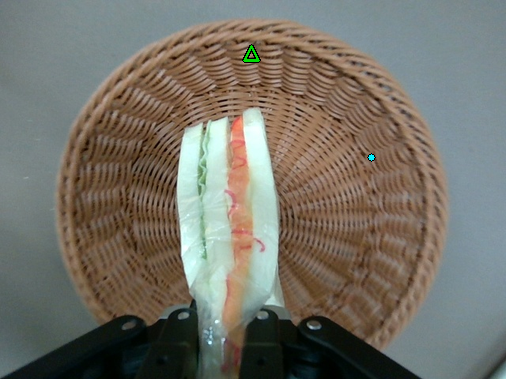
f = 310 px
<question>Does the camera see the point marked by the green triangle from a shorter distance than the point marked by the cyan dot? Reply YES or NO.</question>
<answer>YES.</answer>
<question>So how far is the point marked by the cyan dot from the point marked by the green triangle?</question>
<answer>The 3D distance between the point marked by the cyan dot and the point marked by the green triangle comes to 126mm.</answer>
